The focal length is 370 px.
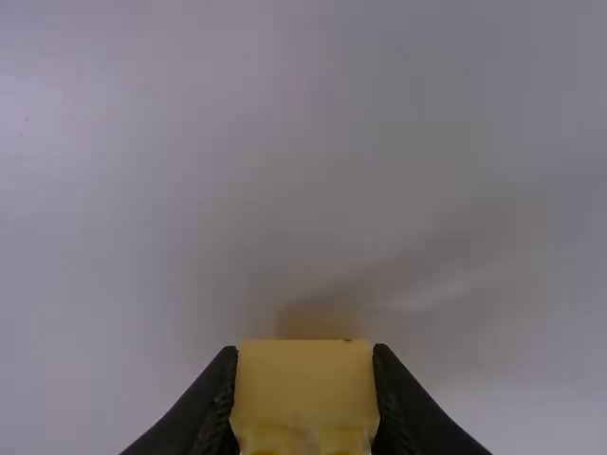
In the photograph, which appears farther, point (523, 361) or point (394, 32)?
point (523, 361)

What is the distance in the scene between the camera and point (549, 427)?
10.7 cm

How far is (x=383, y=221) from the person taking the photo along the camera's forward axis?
3.25 inches

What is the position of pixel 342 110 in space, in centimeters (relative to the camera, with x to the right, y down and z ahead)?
(0.7, -2.4, 7.3)

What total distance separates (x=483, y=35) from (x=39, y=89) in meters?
0.088

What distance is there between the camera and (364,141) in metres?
0.075

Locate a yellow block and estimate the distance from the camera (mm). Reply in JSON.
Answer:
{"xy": [304, 385], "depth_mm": 83}

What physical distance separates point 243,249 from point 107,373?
0.071 m

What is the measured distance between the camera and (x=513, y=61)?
2.56 inches

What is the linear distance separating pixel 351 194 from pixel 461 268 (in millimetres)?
31

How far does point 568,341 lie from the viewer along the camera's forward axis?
92 mm

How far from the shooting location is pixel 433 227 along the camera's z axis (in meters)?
0.082

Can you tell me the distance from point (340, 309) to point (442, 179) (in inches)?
1.62

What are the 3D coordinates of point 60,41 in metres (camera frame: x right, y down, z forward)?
(-0.048, -0.038, 0.073)

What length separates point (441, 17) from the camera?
6.3 cm

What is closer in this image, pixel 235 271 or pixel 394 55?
pixel 394 55

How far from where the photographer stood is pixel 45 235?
9.6 centimetres
